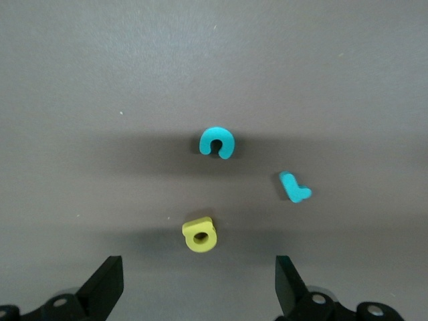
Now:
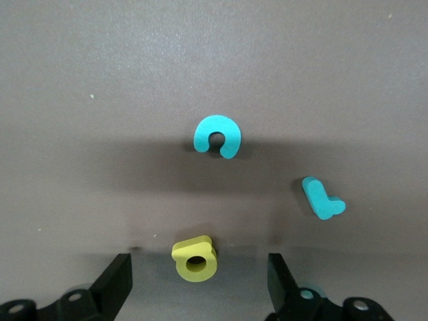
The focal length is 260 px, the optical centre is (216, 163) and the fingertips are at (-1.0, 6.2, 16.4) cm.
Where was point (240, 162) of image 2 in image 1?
[233, 160]
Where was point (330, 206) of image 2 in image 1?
[300, 193]
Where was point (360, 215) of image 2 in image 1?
[323, 198]
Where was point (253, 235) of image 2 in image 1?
[243, 215]
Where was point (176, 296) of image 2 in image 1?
[185, 264]
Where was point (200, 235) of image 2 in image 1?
[203, 216]
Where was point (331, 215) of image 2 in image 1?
[301, 199]
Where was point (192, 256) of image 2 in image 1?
[198, 232]
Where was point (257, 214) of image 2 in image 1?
[246, 200]
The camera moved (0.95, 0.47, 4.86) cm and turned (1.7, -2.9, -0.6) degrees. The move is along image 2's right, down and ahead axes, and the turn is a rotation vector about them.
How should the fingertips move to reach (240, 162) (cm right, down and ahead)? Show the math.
Same point in image 1: (233, 160)
Lens distortion: small
Without the rotation = (233, 160) rotated by (-1.7, 2.9, 0.6) degrees = (246, 168)
Shift in x = 246 − 240 = 6 px, too small to triangulate
Depth by eye ≈ 14.7 cm
Right of the camera = (x − centre x) × depth / focal length = (240 − 216) × 14.7 / 260 = 1.4 cm
Down from the camera = (y − centre y) × depth / focal length = (162 − 163) × 14.7 / 260 = -0.1 cm
From the fingertips = (right, down, depth) − fingertips = (1.4, -0.1, 14.7) − (-1.0, 6.2, 16.4) = (2.4, -6.3, -1.7) cm
Between the fingers? no
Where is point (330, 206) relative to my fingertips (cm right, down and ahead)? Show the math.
Same point in image 1: (300, 193)
Lens distortion: small
Without the rotation = (300, 193) rotated by (-1.7, 2.9, 0.6) degrees = (315, 202)
Shift in x = 315 − 330 = -15 px
Pixels from centre = 315 − 216 = 99 px
Depth = (focal length × move right − pixels from centre × move ahead) / shift = (260 × 0.95 − 99 × 4.86) / (-15) = (247 − 481.14) / (-15) = -234.14 / (-15) = 15.6 cm
Right of the camera = (x − centre x) × depth / focal length = (330 − 216) × 15.6 / 260 = 6.8 cm
Down from the camera = (y − centre y) × depth / focal length = (206 − 163) × 15.6 / 260 = 2.6 cm
From the fingertips = (right, down, depth) − fingertips = (6.8, 2.6, 15.6) − (-1.0, 6.2, 16.4) = (7.8, -3.6, -0.8) cm
Between the fingers? no
